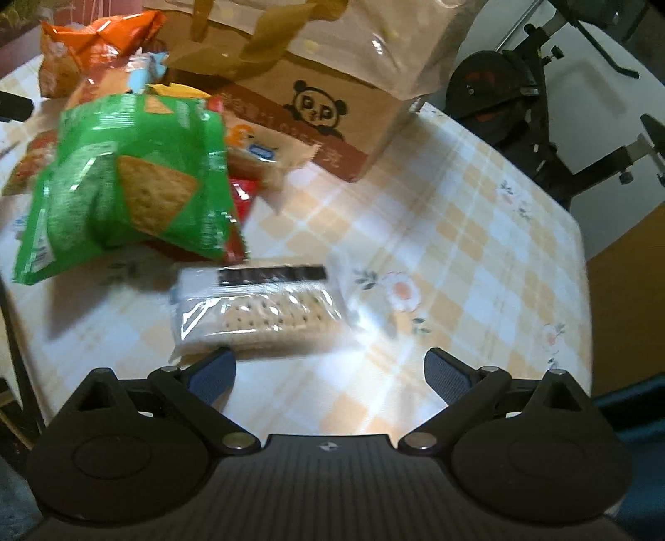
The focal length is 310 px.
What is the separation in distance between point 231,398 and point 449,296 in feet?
0.53

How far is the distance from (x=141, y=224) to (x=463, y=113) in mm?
1367

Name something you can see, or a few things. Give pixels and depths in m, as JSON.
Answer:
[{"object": "cracker pack", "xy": [254, 316], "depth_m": 0.143}]

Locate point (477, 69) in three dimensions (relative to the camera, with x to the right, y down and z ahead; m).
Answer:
(0.633, -0.872, 1.008)

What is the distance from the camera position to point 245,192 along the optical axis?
0.641ft

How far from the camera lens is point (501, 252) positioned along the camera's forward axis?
263 millimetres

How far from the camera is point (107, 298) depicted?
144mm

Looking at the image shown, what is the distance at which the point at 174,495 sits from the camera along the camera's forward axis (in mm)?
37

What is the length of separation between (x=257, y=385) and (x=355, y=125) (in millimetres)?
177

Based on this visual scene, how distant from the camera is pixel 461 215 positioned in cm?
27.0

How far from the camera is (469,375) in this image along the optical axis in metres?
0.09

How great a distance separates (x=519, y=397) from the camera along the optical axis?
7.6 centimetres

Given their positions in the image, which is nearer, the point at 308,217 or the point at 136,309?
the point at 136,309

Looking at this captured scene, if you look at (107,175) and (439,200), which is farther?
(439,200)

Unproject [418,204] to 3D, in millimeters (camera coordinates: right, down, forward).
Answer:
(77, -60, 257)

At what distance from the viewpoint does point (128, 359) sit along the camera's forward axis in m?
0.13

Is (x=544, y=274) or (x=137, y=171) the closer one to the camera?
(x=137, y=171)
